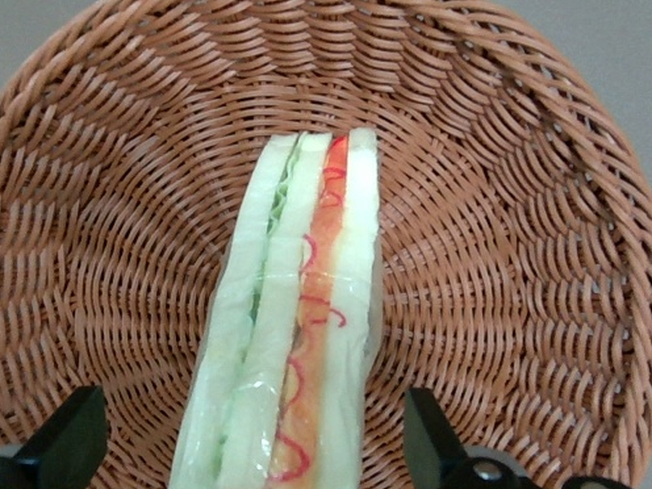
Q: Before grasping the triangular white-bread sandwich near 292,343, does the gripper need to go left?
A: no
